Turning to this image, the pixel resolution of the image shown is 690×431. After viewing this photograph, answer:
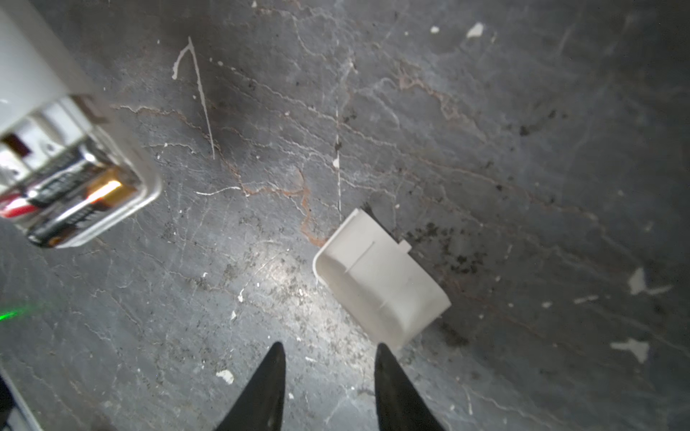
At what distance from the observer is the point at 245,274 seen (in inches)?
5.66

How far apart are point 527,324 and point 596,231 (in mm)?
44

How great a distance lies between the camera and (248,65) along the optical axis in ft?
0.44

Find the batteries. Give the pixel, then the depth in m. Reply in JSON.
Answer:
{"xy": [70, 202], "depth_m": 0.086}

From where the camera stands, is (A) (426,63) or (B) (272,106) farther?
(B) (272,106)

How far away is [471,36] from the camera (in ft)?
0.34

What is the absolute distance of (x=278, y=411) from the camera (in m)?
0.08

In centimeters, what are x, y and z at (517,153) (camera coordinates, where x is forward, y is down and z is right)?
(10.0, -2.5, 7.8)

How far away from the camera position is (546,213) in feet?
0.32

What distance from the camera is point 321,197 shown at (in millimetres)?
127

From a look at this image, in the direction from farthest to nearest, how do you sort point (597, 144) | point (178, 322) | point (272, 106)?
point (178, 322), point (272, 106), point (597, 144)

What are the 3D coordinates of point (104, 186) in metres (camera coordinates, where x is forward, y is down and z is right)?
(0.086, -0.010, -0.080)

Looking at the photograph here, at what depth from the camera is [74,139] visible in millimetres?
79

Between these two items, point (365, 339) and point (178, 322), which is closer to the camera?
point (365, 339)

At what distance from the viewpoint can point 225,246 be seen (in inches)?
5.78

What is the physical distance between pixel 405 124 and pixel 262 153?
7.7cm

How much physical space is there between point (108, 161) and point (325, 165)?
0.280 ft

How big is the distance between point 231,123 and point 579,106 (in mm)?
161

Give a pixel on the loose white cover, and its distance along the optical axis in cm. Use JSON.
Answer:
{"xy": [381, 284], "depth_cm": 11.8}
